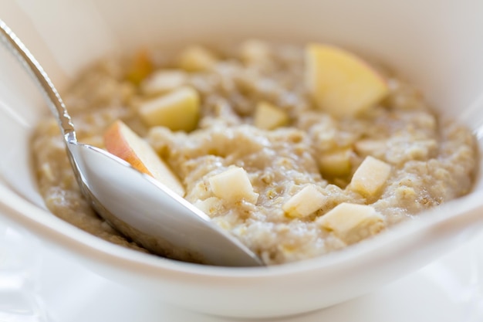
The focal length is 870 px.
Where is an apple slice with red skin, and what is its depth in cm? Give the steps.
Pixel: (140, 155)
Endpoints: (107, 128), (184, 192)
Span in pixels = √((184 - 107)² + (192 - 128)²) = 100 px
Real span ≈ 2.6 cm
Depth = focal length × real span / span in pixels = 870 × 2.6 / 100 = 22.6 cm
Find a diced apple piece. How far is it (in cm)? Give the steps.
Pixel: (342, 81)
Endpoints: (305, 58), (376, 103)
Span in pixels = √((376 - 305)² + (103 - 58)²) = 84 px
Real span ≈ 2.5 cm
Depth = focal length × real span / span in pixels = 870 × 2.5 / 84 = 25.9 cm
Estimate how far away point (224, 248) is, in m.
0.195
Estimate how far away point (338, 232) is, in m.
0.199
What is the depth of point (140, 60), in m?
0.279
